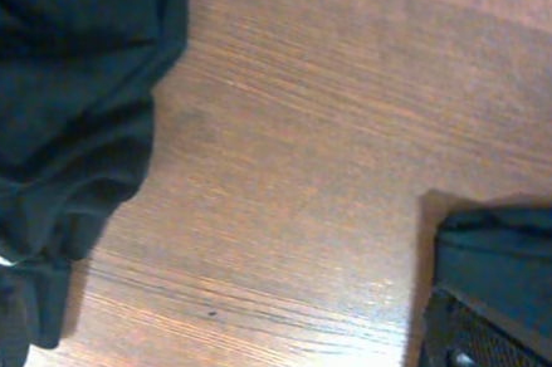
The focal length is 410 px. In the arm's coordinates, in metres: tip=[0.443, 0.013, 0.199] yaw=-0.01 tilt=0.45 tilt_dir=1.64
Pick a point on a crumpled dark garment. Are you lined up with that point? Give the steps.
Crumpled dark garment: pixel (0, 99)
Where the gripper would land: (238, 207)
Gap right in the picture ≈ -0.134 m
Gap up in the picture ≈ 0.068 m
Picture right, in the arm's axes = (cos(yaw), sin(yaw)) = (cos(-0.01), sin(-0.01)) = (1.000, -0.010)
Picture up, in the arm's axes = (-sin(yaw), cos(yaw)) = (0.010, 1.000)
Move = gap right × picture right + gap up × picture up = -0.134 × (1.000, -0.010) + 0.068 × (0.010, 1.000) = (-0.133, 0.069) m
Target = tip + move = (0.443, 0.013) + (-0.133, 0.069) = (0.310, 0.082) m
Length of the move = √((-0.133)² + 0.069²) = 0.150 m
Lined up (within 0.02 m)? 0.150 ≥ 0.02, so no
